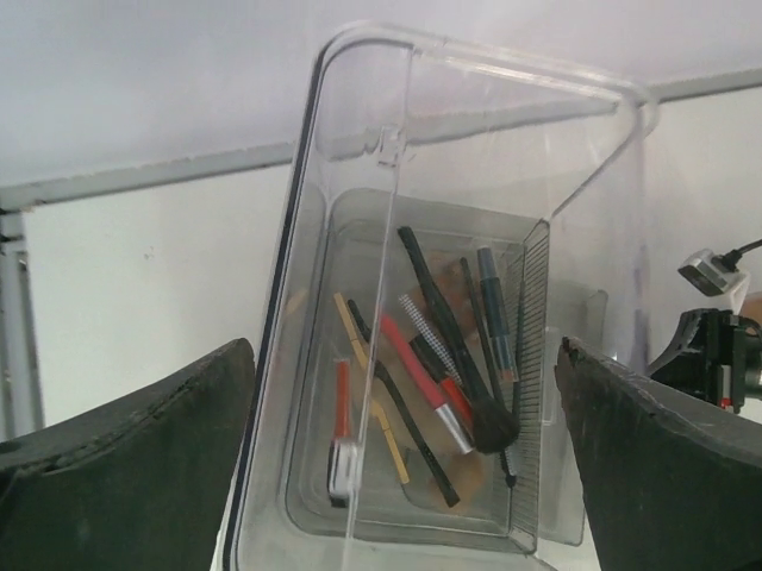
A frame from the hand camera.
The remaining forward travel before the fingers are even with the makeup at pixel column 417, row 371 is 12.1 centimetres.
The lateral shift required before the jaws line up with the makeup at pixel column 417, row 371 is 0.8 centimetres to the right.
